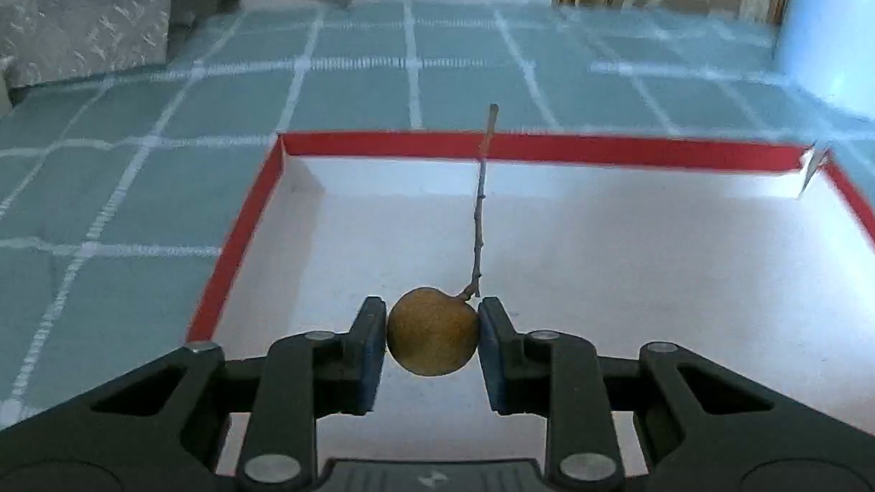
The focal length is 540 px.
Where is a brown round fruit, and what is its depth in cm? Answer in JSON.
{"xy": [430, 333], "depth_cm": 13.1}
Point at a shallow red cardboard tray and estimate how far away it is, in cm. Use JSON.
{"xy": [738, 256], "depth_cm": 24.3}
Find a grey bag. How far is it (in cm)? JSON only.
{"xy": [71, 9], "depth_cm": 38.4}
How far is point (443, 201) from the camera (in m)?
0.28
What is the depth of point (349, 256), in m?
0.24
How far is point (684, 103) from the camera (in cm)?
39.4
